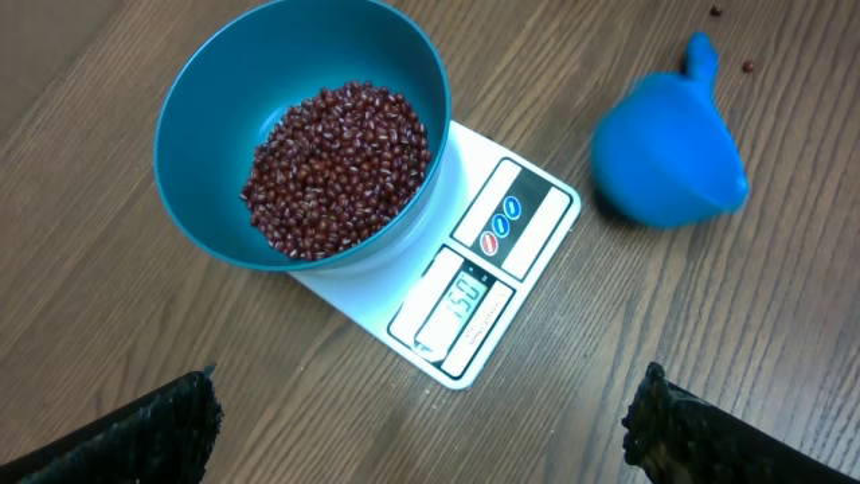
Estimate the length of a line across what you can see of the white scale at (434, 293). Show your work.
Physical span ≈ 15.1 cm
Edge pixels: (376, 337), (507, 150)
Span in pixels = √((507 - 376)² + (337 - 150)²) = 228 px
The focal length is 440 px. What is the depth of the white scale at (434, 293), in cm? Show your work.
Distance from the camera = focal length × physical span / span in pixels = 440 × 15.1 / 228 = 29.1 cm
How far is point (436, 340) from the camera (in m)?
0.271
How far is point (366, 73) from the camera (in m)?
0.292
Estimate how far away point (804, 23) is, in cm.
31.2
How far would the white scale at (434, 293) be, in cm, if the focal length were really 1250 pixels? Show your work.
Distance from the camera = focal length × physical span / span in pixels = 1250 × 15.1 / 228 = 82.8 cm
